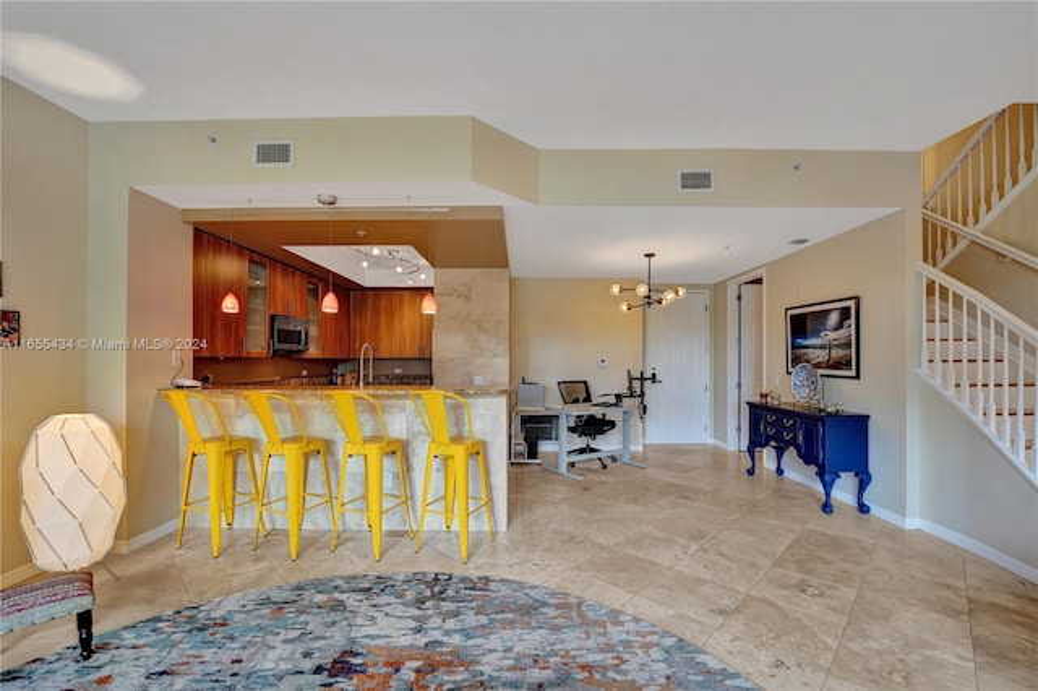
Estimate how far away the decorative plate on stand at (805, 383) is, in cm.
441.0
